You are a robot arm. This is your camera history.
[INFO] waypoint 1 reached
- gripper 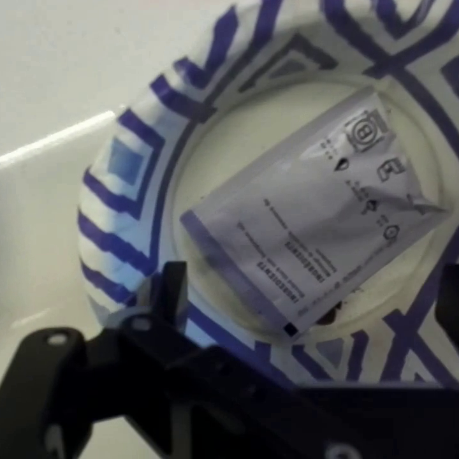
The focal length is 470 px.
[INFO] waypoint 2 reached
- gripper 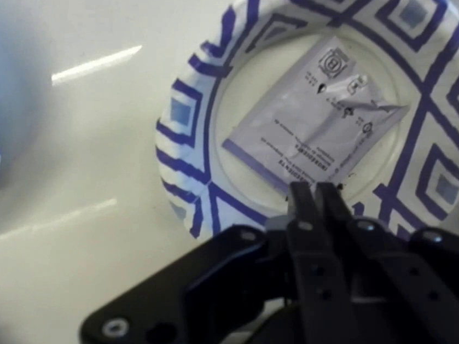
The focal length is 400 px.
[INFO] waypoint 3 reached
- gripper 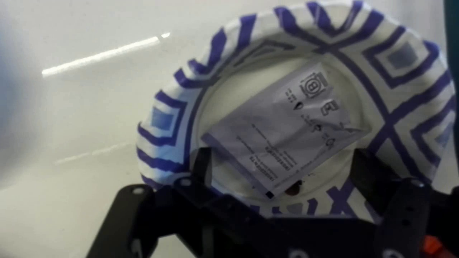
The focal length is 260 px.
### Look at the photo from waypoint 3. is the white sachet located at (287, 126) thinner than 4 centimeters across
No

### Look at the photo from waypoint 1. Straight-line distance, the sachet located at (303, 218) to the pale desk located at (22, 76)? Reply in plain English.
They're about 10.2 centimeters apart.

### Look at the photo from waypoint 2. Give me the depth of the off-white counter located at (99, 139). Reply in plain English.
20.7 centimeters.

